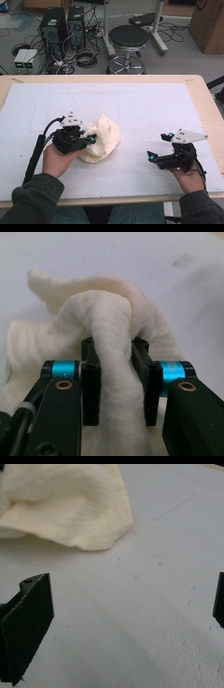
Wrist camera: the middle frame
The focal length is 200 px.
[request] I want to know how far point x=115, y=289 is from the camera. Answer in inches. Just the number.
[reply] 4.2
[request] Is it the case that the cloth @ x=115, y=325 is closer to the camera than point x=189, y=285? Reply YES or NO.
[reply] YES.
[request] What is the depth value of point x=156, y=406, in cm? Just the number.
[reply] 8.3
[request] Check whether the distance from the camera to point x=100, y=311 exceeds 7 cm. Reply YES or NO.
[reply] YES.
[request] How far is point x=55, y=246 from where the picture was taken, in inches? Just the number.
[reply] 11.8
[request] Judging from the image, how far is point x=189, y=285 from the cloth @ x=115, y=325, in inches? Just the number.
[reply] 9.9
